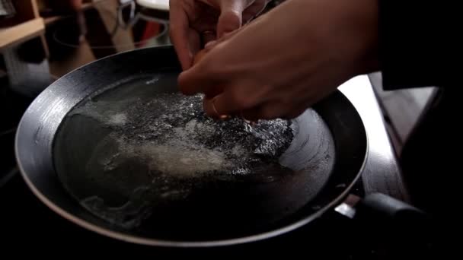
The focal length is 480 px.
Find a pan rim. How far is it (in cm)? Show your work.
Position in the image: (188, 243)
Opposite edges: (30, 188), (334, 207)
Span in pixels = sqrt((334 - 30)^2 + (207 - 188)^2) = 305 px
Physical span ≈ 20.0 cm
Depth = focal length * physical span / span in pixels = 480 * 20.0 / 305 = 31.5 cm
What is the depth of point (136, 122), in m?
0.451
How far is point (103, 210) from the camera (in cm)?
35.9
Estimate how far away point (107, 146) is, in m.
0.419
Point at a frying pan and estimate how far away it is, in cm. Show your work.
Position in the image: (207, 195)
Opposite edges: (15, 144), (417, 210)
Span in pixels = sqrt((417 - 15)^2 + (210 - 144)^2) = 407 px
Physical span ≈ 33.1 cm
Depth = focal length * physical span / span in pixels = 480 * 33.1 / 407 = 39.0 cm
